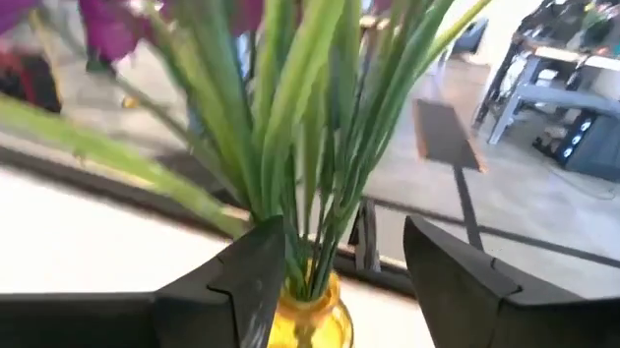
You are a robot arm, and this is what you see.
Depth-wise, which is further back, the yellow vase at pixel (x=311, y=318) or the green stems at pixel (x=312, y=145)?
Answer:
yellow vase
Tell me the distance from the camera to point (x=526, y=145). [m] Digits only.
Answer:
3.07
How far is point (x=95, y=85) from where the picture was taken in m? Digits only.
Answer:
2.74
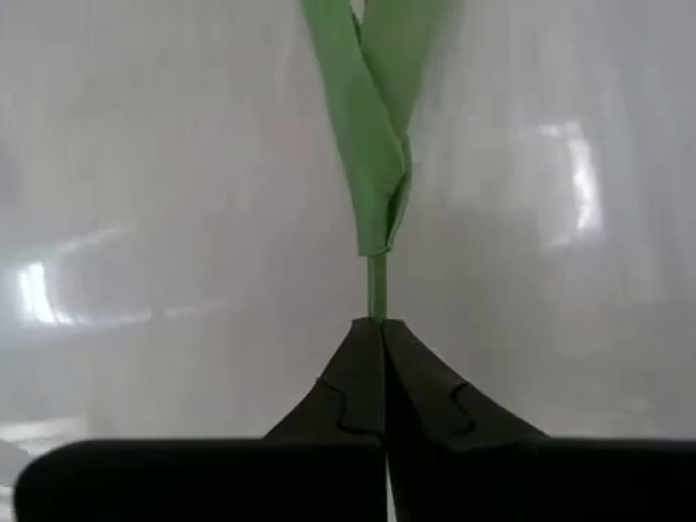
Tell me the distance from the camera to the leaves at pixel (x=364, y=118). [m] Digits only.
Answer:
0.13
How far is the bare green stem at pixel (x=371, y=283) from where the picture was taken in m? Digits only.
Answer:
0.13
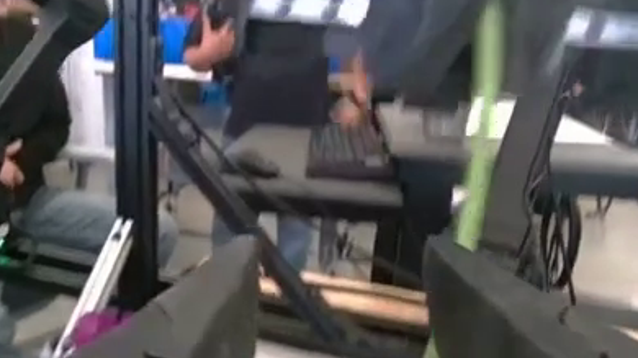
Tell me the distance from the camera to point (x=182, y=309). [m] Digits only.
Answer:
0.07
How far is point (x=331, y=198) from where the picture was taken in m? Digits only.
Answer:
0.86
